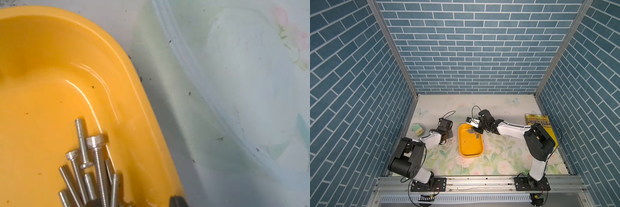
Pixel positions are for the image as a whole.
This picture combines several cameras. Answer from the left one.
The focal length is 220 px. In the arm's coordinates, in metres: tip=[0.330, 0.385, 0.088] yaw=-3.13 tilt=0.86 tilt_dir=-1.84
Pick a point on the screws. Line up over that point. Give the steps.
Screws: at (99, 172)
Going straight down, the gripper lands at: (101, 190)
Gap right in the picture ≈ -0.003 m
Gap up in the picture ≈ 0.011 m
Picture right, in the arm's axes = (cos(yaw), sin(yaw)) = (cos(-3.13), sin(-3.13)) = (-1.000, -0.012)
Picture up, in the arm's axes = (-sin(yaw), cos(yaw)) = (0.012, -1.000)
Move = gap right × picture right + gap up × picture up = -0.003 × (-1.000, -0.012) + 0.011 × (0.012, -1.000) = (0.003, -0.011) m
Target = tip + move = (0.330, 0.385) + (0.003, -0.011) = (0.333, 0.374) m
Length of the move = √(0.003² + (-0.011)²) = 0.011 m
Lined up before moving (within 0.02 m)? 0.011 < 0.02, so yes
